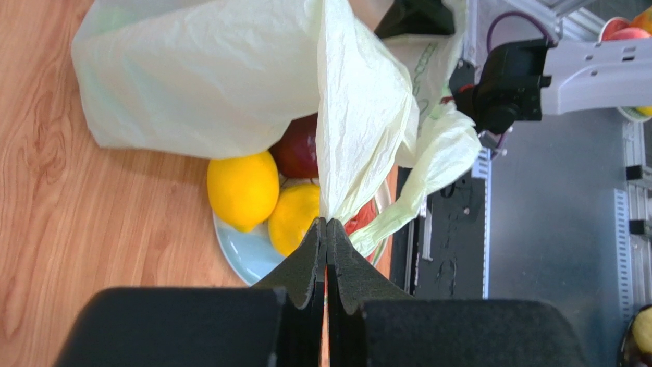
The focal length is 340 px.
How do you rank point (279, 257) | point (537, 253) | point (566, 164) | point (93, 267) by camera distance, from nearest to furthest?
point (93, 267) < point (279, 257) < point (537, 253) < point (566, 164)

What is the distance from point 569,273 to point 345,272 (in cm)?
63.0

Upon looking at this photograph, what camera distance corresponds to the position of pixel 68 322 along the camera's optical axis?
0.934 feet

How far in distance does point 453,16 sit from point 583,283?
0.547 m

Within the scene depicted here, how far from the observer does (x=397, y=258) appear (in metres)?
0.438

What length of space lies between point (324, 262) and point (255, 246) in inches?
10.32

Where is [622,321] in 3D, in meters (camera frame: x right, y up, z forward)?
(0.535, -0.249, 0.599)

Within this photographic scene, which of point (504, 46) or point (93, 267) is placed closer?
point (93, 267)

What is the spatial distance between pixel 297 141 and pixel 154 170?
14.3cm

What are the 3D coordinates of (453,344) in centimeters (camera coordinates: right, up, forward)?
(1.2, -1.5, 3.1)

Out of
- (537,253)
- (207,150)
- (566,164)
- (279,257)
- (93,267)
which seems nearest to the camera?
(207,150)

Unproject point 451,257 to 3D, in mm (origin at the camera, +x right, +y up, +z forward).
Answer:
(171, -101, 458)

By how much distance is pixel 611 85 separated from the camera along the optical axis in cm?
31.5

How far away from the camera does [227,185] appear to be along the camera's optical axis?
291 millimetres

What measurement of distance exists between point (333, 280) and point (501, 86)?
356mm

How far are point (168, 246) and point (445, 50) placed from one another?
0.304 meters

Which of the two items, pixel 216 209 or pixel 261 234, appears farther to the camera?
pixel 261 234

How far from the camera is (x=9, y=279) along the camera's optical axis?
274 millimetres

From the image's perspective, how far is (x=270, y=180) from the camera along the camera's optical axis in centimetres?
30.6

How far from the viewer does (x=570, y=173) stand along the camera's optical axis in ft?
1.948

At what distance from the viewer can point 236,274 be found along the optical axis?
1.133 ft

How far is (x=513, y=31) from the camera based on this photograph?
0.583 m

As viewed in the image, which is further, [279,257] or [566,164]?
[566,164]
